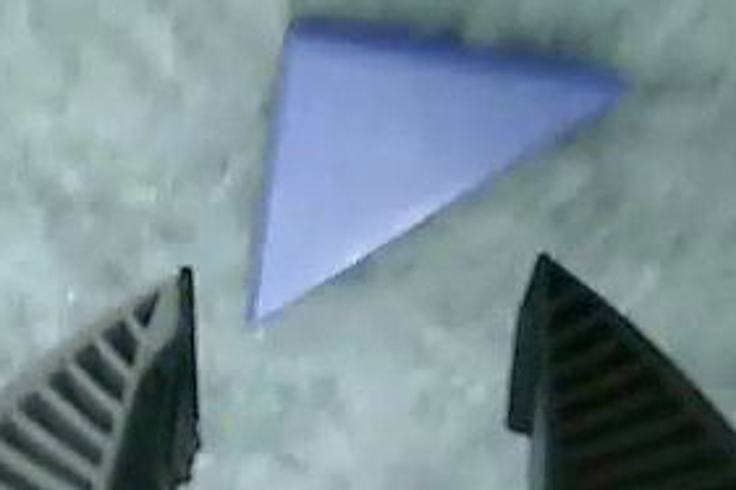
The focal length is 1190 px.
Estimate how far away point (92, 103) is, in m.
0.169
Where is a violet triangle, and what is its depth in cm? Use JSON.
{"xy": [409, 134], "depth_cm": 16.4}
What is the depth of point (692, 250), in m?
0.177
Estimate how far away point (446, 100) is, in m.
0.162
